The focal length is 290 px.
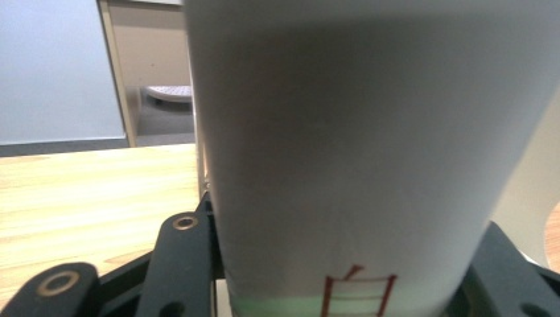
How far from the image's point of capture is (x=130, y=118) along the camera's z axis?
1359mm

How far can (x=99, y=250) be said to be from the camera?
0.239m

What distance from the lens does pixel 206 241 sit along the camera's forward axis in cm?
7.2

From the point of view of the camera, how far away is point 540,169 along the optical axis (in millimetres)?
263

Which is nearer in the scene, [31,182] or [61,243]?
[61,243]

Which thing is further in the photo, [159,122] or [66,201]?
[159,122]

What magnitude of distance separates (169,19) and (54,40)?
1.424ft

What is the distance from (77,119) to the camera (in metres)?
1.253

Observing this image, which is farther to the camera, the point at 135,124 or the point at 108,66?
the point at 135,124

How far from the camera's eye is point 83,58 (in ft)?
3.768

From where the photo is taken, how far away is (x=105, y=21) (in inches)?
44.41

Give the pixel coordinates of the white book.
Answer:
(357,144)

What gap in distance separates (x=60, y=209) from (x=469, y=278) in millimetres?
329

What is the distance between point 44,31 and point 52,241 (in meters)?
1.199

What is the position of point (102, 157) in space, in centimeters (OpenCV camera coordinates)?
(-21.7, -0.1, 34.8)

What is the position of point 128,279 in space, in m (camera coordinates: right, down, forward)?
(-0.037, 0.029, 0.069)

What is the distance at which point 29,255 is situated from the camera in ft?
0.746

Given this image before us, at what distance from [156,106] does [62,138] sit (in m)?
0.622
